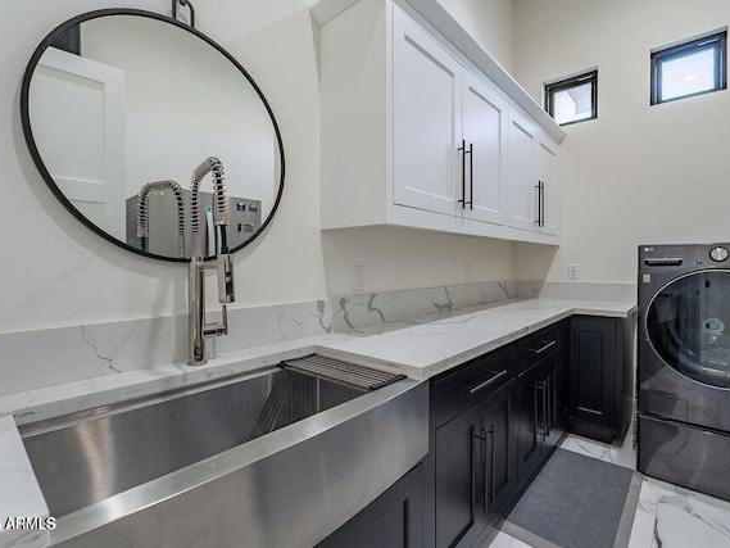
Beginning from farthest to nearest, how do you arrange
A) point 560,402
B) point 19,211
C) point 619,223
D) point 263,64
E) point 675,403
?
point 619,223, point 560,402, point 675,403, point 263,64, point 19,211

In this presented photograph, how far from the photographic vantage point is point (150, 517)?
1.75 ft

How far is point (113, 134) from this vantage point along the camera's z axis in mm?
1057

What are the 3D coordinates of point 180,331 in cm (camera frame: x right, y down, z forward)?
(-58, 18, 118)

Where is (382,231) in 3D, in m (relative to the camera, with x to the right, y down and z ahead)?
(0.09, -0.22, 1.90)

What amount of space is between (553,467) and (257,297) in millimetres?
1845

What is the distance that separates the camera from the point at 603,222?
9.14ft

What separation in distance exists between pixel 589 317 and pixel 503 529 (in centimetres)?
134

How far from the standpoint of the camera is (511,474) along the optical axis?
157 centimetres

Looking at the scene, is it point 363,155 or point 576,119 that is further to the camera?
point 576,119

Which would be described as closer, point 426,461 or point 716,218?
point 426,461

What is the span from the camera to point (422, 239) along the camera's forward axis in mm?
2175

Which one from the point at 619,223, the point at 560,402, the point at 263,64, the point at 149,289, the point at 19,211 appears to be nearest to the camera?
the point at 19,211

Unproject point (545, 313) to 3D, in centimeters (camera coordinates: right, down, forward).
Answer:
(104, 23, 208)

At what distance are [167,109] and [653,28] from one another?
10.6 feet

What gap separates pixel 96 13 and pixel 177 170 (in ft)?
1.44

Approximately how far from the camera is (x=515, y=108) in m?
2.26

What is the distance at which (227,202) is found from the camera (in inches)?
50.9

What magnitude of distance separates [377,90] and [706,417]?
7.03 feet

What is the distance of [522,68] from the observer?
3.19 metres

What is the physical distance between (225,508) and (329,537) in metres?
0.27

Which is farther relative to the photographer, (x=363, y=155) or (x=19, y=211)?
(x=363, y=155)

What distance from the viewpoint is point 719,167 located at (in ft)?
7.65
